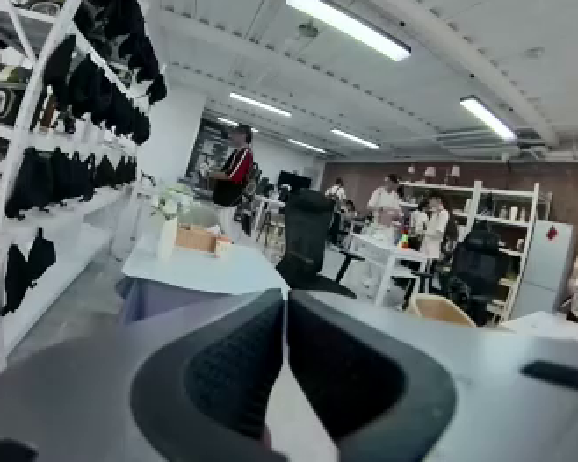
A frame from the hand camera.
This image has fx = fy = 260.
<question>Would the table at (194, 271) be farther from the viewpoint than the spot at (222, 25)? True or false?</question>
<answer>false</answer>
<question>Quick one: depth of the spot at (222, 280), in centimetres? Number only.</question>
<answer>117.9</answer>
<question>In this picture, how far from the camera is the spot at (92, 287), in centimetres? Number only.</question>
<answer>184.2</answer>
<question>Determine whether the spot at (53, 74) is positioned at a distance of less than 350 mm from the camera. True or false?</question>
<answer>false</answer>
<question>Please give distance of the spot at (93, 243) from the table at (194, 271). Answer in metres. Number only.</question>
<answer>1.681</answer>
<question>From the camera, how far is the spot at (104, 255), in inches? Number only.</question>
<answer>94.9</answer>
